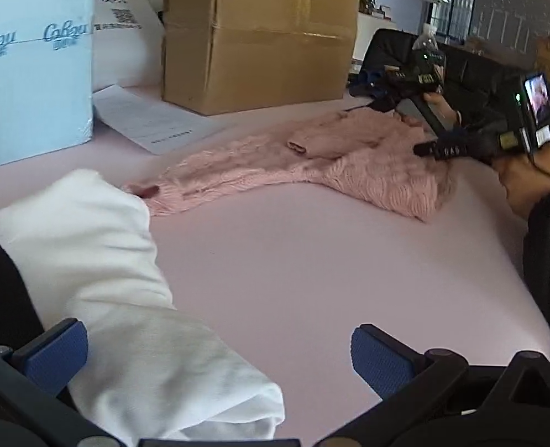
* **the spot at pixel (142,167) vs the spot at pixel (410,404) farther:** The spot at pixel (142,167)
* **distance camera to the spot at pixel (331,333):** 246mm
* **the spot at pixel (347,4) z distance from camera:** 718mm
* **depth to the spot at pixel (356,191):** 416mm
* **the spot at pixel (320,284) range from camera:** 289mm
